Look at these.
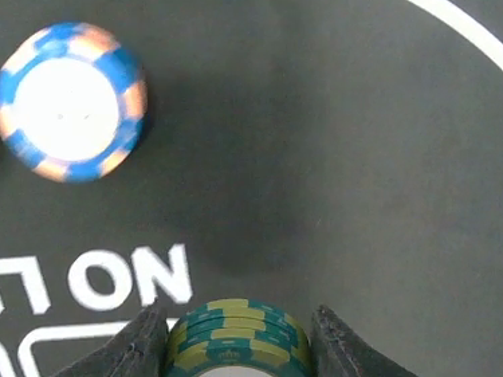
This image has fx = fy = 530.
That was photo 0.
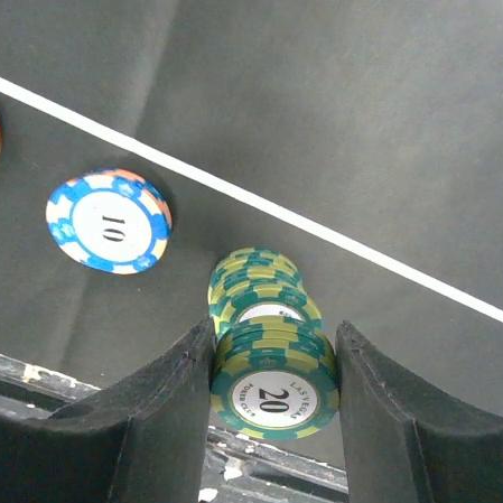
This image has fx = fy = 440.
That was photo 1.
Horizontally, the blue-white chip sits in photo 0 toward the left.
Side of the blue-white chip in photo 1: left.
